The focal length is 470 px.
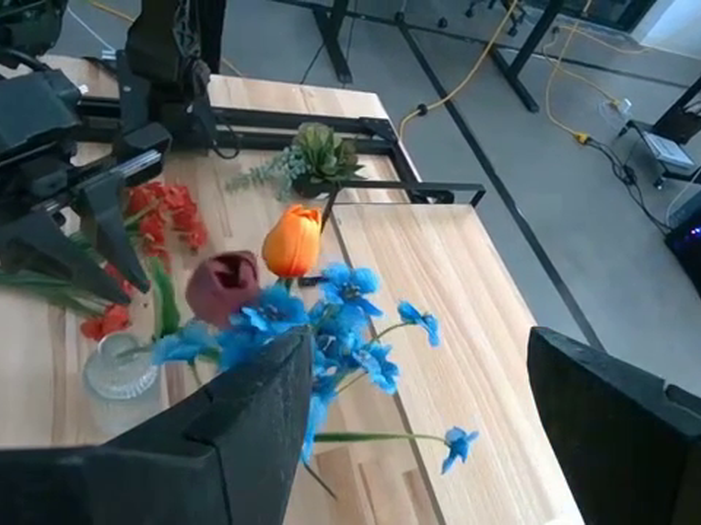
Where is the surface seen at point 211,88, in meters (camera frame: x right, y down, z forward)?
(-0.231, -0.291, 0.805)

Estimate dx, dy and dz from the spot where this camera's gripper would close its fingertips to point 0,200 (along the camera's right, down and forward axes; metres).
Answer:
(-0.226, -0.055, 0.187)

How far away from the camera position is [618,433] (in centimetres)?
6.9

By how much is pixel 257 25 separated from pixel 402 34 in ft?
3.43

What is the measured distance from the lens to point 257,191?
70.6 cm

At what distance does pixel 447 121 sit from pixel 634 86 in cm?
252.7

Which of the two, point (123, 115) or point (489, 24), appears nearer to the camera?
point (123, 115)

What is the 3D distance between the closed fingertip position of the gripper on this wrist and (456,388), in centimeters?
34.9

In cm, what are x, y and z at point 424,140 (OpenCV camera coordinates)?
(39.8, -65.1, 250.4)

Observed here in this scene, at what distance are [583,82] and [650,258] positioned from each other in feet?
6.19

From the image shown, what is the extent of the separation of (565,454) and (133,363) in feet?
1.26

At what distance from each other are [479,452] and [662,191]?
333.1 centimetres

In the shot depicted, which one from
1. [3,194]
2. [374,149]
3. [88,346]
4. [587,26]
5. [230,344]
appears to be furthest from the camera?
[587,26]

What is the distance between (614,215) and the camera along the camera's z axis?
2.66 metres

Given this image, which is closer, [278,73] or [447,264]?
[447,264]

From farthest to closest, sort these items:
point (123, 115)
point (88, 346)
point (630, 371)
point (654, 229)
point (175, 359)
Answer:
point (654, 229) > point (123, 115) > point (88, 346) > point (175, 359) > point (630, 371)

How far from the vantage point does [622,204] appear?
2754 millimetres

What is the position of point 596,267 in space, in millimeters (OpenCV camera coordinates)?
(1250, 25, 2313)

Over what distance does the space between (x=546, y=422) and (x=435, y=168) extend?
93.91 inches

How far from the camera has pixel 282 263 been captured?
27.1 cm

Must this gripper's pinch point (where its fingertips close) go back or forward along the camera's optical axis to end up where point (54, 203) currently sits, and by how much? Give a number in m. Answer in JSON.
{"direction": "forward", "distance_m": 0.205}

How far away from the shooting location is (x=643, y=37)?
463.1 cm

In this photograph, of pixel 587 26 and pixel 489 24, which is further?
pixel 587 26

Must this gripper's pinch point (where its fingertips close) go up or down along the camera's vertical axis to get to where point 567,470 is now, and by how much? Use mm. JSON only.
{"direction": "down", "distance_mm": 21}

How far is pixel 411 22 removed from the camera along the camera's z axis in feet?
10.78

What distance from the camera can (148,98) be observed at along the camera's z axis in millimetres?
682

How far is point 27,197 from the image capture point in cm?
30.1
